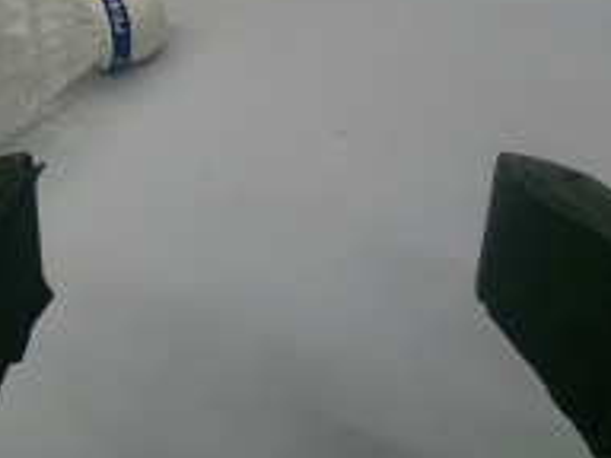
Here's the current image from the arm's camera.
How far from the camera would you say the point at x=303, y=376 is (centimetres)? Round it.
14cm

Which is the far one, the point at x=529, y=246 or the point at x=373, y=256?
The point at x=373, y=256

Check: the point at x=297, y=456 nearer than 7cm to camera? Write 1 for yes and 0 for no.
0

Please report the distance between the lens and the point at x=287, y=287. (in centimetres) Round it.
15cm

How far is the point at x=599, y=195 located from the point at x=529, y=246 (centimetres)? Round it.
1cm

